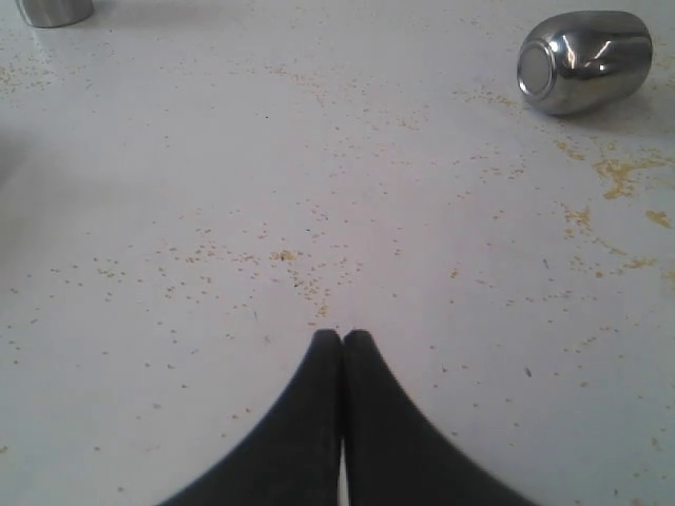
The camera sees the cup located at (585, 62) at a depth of 37.9 cm.
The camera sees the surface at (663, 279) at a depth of 29.8 cm.
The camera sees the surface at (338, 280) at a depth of 29.4 cm.
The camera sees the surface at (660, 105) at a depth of 44.0 cm.
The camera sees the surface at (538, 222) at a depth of 33.2 cm.
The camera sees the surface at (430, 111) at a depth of 43.0 cm.
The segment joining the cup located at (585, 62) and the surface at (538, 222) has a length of 13.6 cm.
